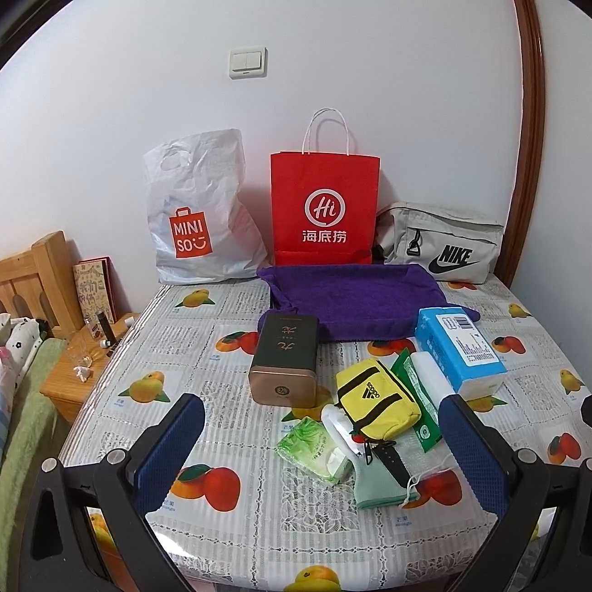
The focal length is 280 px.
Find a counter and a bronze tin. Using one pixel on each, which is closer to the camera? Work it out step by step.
Counter: pixel (244, 515), depth ≈ 22.5 cm
Bronze tin: pixel (286, 360), depth ≈ 33.1 cm
Compare the depths: 22.5 < 33.1
Closer to the camera: counter
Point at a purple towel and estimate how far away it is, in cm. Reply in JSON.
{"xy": [349, 298], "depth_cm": 55.8}
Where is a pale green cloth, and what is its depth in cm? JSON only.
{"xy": [380, 489], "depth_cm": 24.8}
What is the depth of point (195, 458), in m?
0.27
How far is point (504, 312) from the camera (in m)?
0.56
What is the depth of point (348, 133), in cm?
57.7
